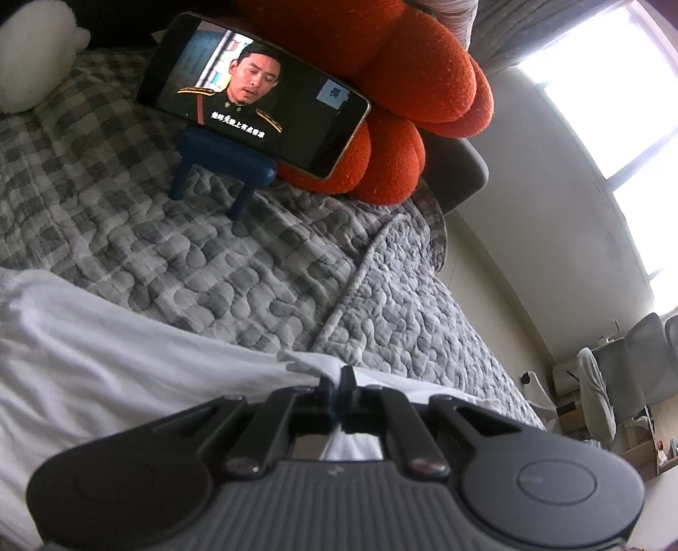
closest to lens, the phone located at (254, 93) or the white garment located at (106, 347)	The white garment
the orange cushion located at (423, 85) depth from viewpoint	0.236 meters
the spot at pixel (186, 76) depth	0.158 meters
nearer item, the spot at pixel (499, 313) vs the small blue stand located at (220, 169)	The small blue stand located at (220, 169)
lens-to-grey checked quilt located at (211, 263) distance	0.210 meters
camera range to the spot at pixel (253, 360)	0.177 meters
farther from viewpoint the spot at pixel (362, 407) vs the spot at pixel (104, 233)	The spot at pixel (104, 233)
